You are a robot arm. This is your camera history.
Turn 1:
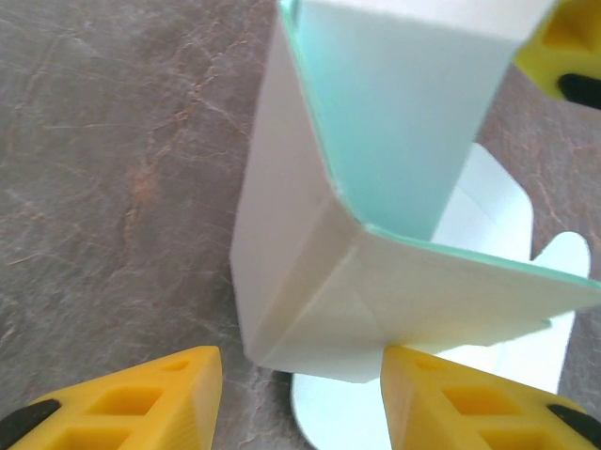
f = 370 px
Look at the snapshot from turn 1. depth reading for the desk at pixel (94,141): 15.8 cm
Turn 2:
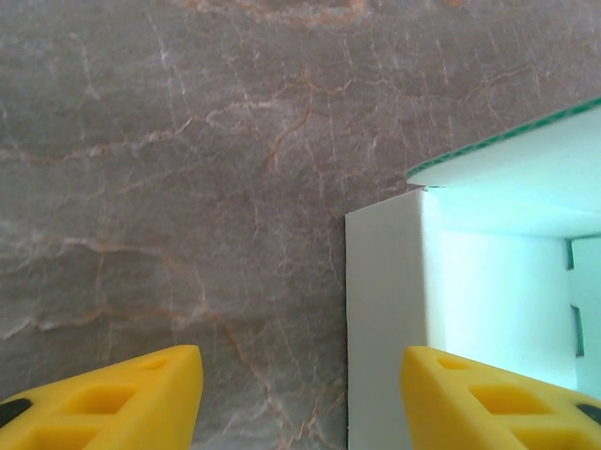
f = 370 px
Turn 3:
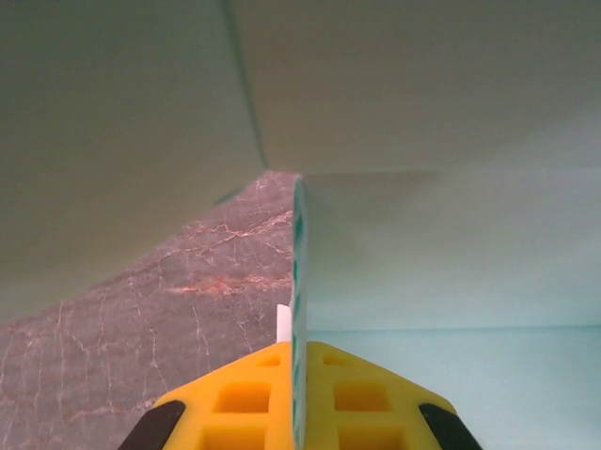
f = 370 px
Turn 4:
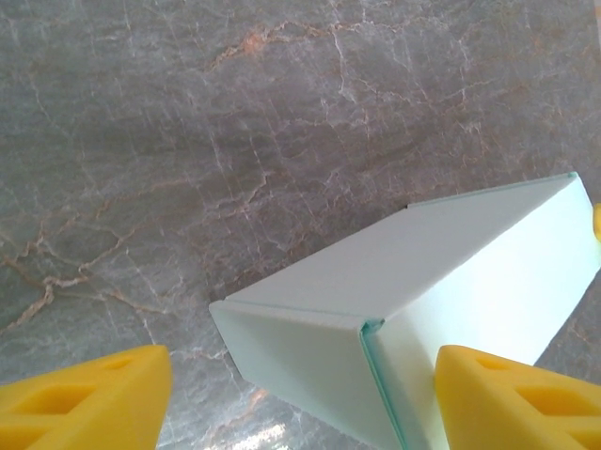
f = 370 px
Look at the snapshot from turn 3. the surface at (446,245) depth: 11.3 cm
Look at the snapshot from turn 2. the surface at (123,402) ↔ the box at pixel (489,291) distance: 15.6 cm
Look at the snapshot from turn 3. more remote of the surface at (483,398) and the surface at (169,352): the surface at (169,352)
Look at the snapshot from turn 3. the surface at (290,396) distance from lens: 6.5 cm
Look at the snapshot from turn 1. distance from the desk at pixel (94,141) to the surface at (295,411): 14.1 cm
